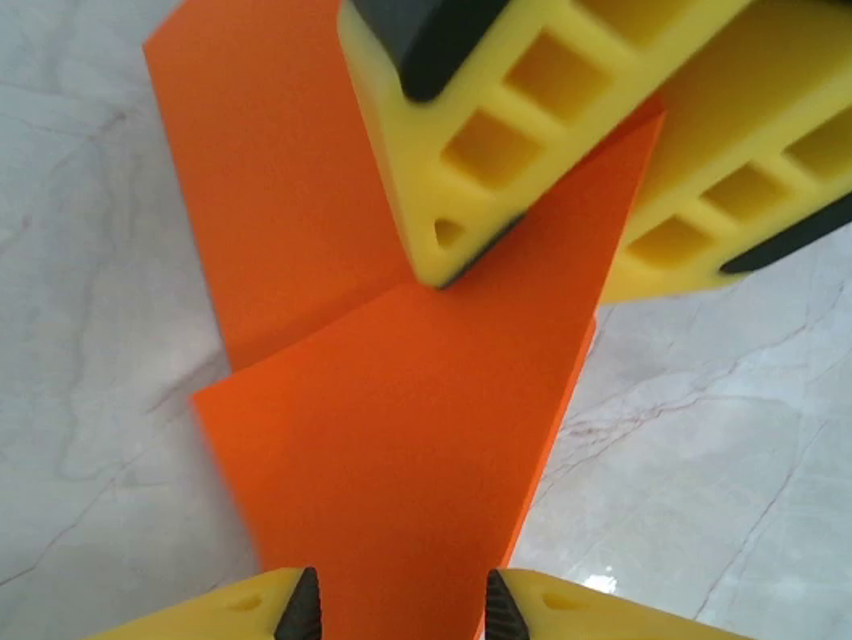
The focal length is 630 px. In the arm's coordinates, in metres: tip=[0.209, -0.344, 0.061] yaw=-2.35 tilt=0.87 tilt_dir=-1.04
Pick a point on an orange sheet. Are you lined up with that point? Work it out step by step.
Orange sheet: pixel (382, 448)
Going straight down, the gripper lands at: (373, 604)
Gap right in the image ≈ -0.001 m
Gap up in the image ≈ 0.025 m
Image right, in the arm's axes = (cos(yaw), sin(yaw)) = (cos(-2.35), sin(-2.35)) = (-0.703, -0.711)
Image up, in the arm's axes = (-sin(yaw), cos(yaw)) = (0.711, -0.703)
Move = gap right × image right + gap up × image up = -0.001 × (-0.703, -0.711) + 0.025 × (0.711, -0.703) = (0.018, -0.017) m
New position = tip + move = (0.209, -0.344) + (0.018, -0.017) = (0.227, -0.361) m
Length of the move = √(0.018² + (-0.017)²) = 0.025 m
Lined up (within 0.02 m)? 0.025 ≥ 0.02, so no
